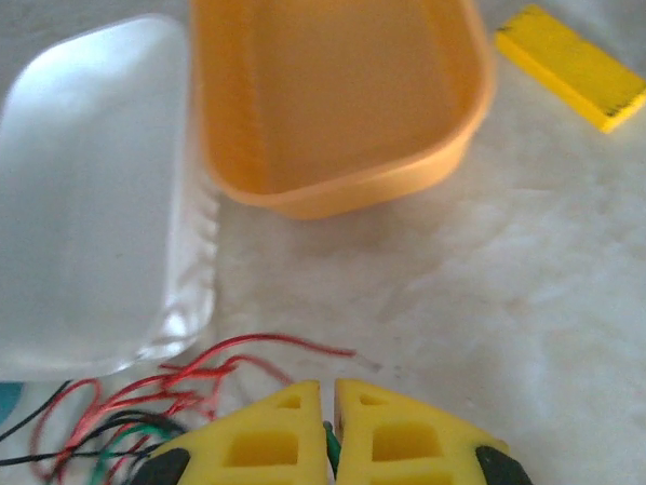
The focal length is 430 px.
The range offset of the spot at pixel [163, 70] beyond the yellow block seen at [573, 65] is 11.0 cm.
The range offset of the spot at pixel [4, 265] beyond the spot at pixel [230, 170] is 4.4 cm.
The range offset of the spot at pixel [72, 147] beyond the spot at pixel [557, 265] is 12.9 cm.
The range offset of the spot at pixel [363, 232] beyond the spot at pixel [617, 308] is 5.4 cm.
